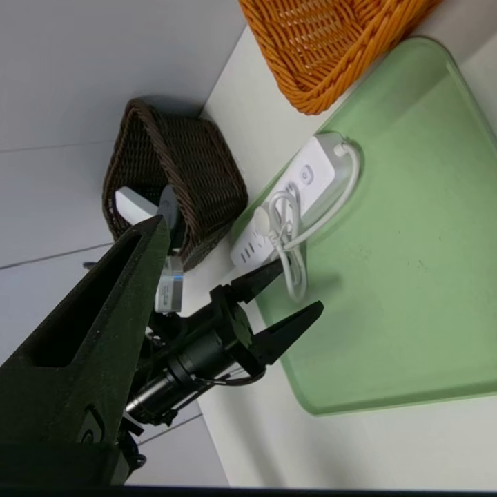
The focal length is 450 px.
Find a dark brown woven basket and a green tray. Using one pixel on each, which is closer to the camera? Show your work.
Dark brown woven basket: at (171, 149), depth ≈ 50.9 cm
Green tray: at (425, 335), depth ≈ 39.1 cm
Compare the depths: 39.1 < 50.9
Closer: green tray
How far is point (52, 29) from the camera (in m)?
0.401
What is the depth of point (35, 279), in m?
0.856
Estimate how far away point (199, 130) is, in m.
0.563
